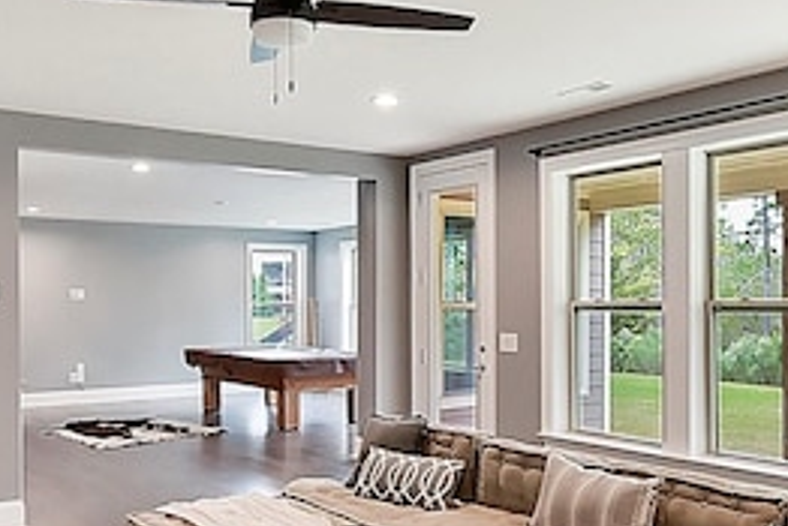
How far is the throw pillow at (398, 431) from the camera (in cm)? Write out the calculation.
Opposite edges: (361, 432), (426, 435)
Physical size ≈ 33.8 cm
Size in pixels = √((426 - 361)² + (435 - 432)²) = 65 px
Focal length ≈ 890 px
Depth = focal length · physical size / size in pixels = 890 · 33.8 / 65 = 462.8 cm
